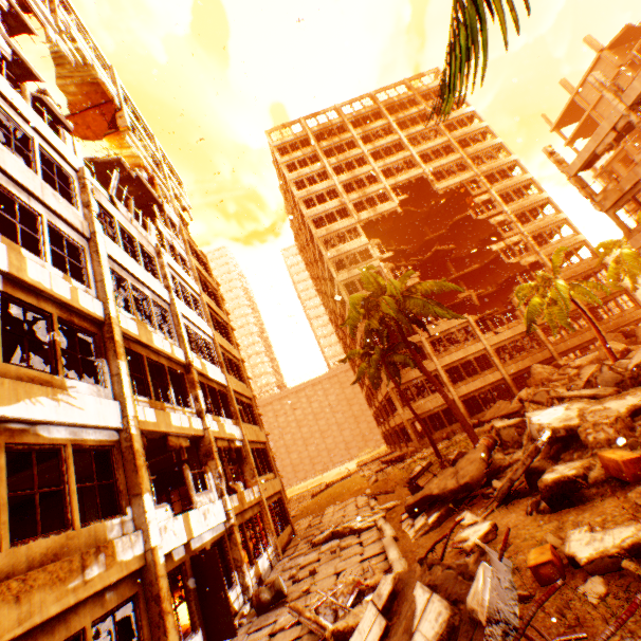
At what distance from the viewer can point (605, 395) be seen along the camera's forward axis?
410 inches

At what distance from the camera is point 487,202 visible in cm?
3817

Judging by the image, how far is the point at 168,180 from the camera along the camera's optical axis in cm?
2478

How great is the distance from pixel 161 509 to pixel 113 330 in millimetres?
4875

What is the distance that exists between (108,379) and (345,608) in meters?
7.65

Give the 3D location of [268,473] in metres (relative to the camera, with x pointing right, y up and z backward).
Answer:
(-3.10, -9.05, -20.08)

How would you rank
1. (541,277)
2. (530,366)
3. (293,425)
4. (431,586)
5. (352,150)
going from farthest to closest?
(293,425) > (352,150) > (530,366) > (541,277) > (431,586)

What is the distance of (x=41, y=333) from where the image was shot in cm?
918

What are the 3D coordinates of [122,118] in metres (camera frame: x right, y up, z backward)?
(-11.62, 11.82, -19.81)

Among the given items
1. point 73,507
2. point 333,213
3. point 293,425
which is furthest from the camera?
point 293,425

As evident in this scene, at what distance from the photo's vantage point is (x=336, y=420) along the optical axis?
7370 cm

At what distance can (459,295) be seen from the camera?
36.1 m

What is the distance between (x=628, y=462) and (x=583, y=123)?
55119mm

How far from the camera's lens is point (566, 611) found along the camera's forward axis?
12.6ft

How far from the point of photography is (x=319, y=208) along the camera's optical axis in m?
38.9

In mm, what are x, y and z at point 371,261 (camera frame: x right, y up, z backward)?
(5461, 6248, -35946)

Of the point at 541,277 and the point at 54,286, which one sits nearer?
the point at 54,286

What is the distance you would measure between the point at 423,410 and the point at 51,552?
28429mm

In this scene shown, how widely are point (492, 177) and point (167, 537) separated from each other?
46657 millimetres

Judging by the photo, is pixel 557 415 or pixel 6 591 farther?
pixel 557 415

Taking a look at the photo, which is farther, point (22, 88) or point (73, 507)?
point (22, 88)

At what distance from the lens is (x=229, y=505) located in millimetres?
12156

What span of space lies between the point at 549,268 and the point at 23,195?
39588 mm
